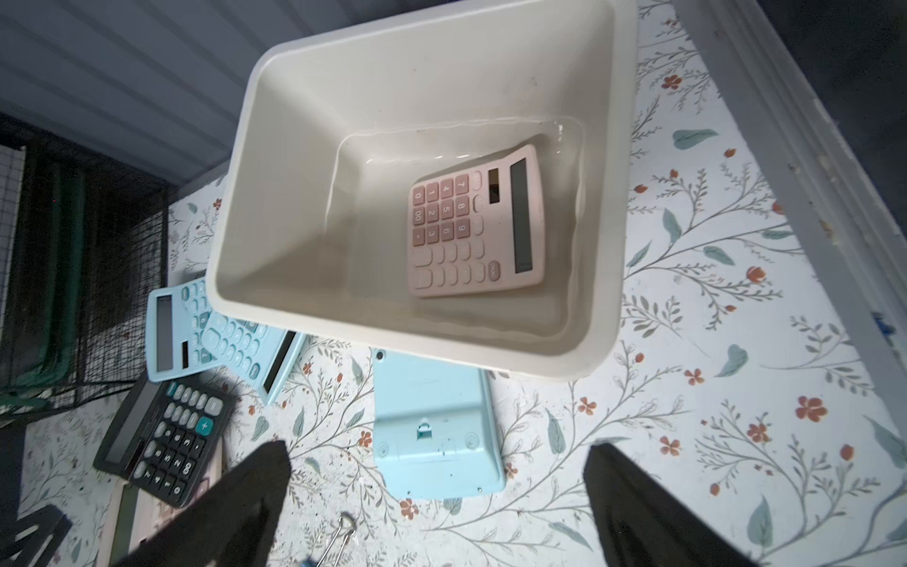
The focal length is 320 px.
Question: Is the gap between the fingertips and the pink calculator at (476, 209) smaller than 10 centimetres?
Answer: nope

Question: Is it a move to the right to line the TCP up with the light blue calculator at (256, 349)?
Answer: nope

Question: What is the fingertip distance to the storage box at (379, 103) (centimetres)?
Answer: Something like 29.5 centimetres.

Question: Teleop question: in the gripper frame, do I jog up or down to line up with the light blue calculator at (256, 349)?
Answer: The gripper should go down.

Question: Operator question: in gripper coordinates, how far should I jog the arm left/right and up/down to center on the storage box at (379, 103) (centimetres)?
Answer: You'd move 5.9 centimetres left and 9.1 centimetres up.

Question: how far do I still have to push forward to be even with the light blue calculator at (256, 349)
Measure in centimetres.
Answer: Something like 24.4 centimetres.

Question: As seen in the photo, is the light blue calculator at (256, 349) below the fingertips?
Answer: Nope.

